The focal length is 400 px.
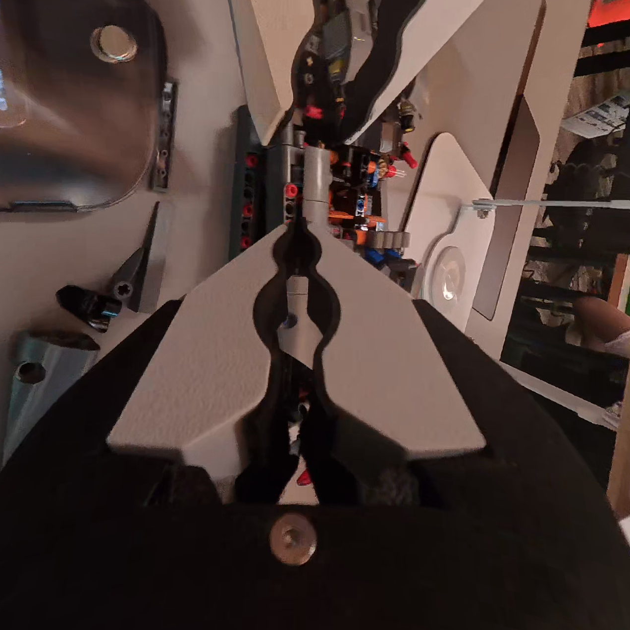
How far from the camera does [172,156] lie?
0.540 ft

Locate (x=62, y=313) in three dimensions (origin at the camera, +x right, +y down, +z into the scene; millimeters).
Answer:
(-98, -2, 150)

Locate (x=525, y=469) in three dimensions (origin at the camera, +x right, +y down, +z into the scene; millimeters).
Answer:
(32, 23, 67)

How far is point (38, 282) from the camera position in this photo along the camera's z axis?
0.464 ft

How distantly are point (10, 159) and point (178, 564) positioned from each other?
0.417 feet

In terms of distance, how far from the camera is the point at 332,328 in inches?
3.65

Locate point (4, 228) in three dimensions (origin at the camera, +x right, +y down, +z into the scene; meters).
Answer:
(-0.107, -0.031, 0.129)

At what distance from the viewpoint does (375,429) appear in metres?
0.070

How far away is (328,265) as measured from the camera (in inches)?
4.19

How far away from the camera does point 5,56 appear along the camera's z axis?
10.3 centimetres

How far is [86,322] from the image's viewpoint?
155 mm

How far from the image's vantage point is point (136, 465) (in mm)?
64

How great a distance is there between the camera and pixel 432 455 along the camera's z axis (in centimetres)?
6.8

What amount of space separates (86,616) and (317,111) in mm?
184
